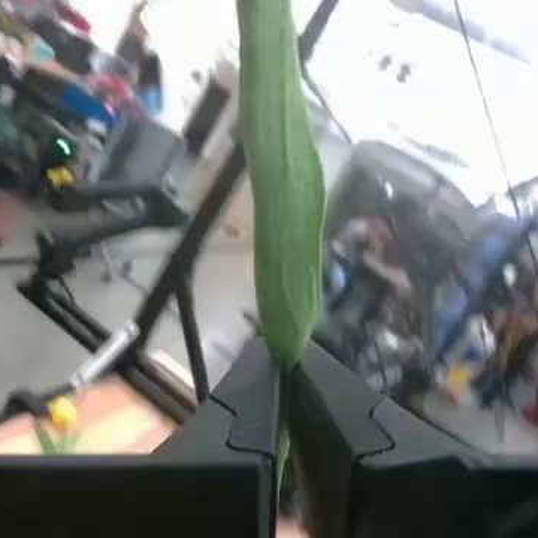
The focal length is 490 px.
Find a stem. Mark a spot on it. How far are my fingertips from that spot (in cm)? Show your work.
Where the fingertips would meet: at (280, 354), depth ~ 10.9 cm
Stem: at (284, 196), depth ~ 9.2 cm
Forward = object depth - fingertip depth = 9.2 - 10.9 = -1.7 cm
Right of the fingertips ~ -0.1 cm
Down from the fingertips ~ -3.3 cm
Total distance = sqrt(forward**2 + right**2 + down**2) = sqrt((-1.7)**2 + (-0.1)**2 + (-3.3)**2) = 3.7 cm
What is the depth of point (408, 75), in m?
3.789
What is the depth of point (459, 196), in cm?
367.4
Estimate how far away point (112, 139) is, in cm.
312.7
